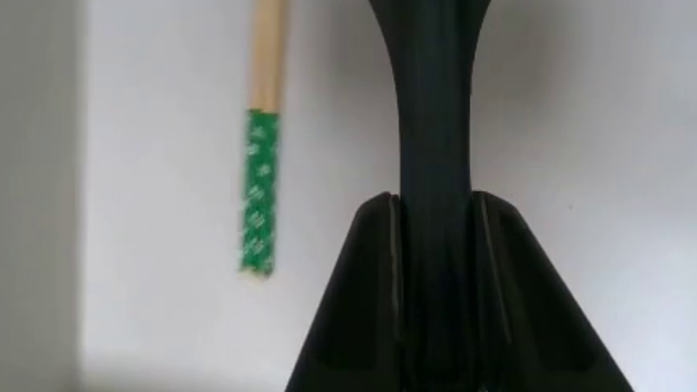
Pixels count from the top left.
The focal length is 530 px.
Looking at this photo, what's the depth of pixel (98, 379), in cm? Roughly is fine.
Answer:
About 28 centimetres
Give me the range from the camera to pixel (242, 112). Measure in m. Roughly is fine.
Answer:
About 0.25 metres
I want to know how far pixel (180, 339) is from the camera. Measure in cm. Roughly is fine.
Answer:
About 27 centimetres
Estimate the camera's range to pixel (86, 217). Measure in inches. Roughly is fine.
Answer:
About 10 inches
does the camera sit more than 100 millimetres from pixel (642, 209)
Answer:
Yes
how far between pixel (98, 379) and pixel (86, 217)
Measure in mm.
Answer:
About 86 millimetres
